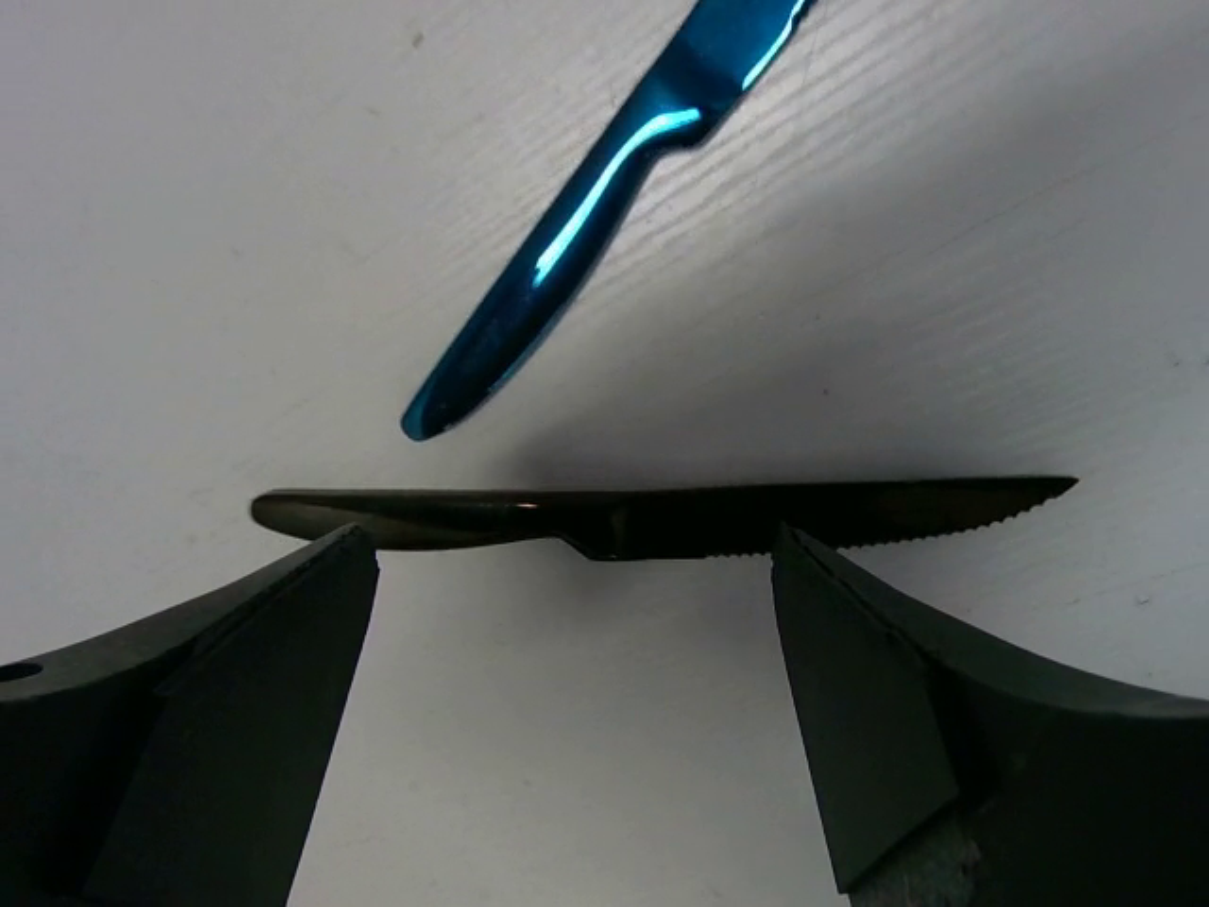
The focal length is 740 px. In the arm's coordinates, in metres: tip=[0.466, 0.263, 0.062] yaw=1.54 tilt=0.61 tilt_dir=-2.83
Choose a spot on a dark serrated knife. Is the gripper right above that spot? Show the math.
Dark serrated knife: pixel (686, 520)
Going straight down, the gripper lands at: (622, 475)
Gap right in the image ≈ 0.017 m
Gap up in the image ≈ -0.009 m
Image right, in the arm's axes = (cos(yaw), sin(yaw)) = (cos(1.54), sin(1.54)) = (0.031, 1.000)
Image up, in the arm's axes = (-sin(yaw), cos(yaw)) = (-1.000, 0.031)
Move = gap right × image right + gap up × image up = 0.017 × (0.031, 1.000) + (-0.009) × (-1.000, 0.031) = (0.010, 0.017) m
Goal = tip + move = (0.466, 0.263) + (0.010, 0.017) = (0.476, 0.280) m
Length of the move = √(0.010² + 0.017²) = 0.01972 m
Lined up (within 0.02 m)? 0.01972 < 0.02, so yes
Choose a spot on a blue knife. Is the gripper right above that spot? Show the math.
Blue knife: pixel (728, 38)
Going straight down, the gripper lands at: (622, 475)
Gap right in the image ≈ 0.022 m
Gap up in the image ≈ 0.100 m
Image right, in the arm's axes = (cos(yaw), sin(yaw)) = (cos(1.54), sin(1.54)) = (0.031, 1.000)
Image up, in the arm's axes = (-sin(yaw), cos(yaw)) = (-1.000, 0.031)
Move = gap right × image right + gap up × image up = 0.022 × (0.031, 1.000) + 0.100 × (-1.000, 0.031) = (-0.099, 0.025) m
Goal = tip + move = (0.466, 0.263) + (-0.099, 0.025) = (0.367, 0.288) m
Length of the move = √((-0.099)² + 0.025²) = 0.102 m
Lined up (within 0.02 m)? 0.102 ≥ 0.02, so no
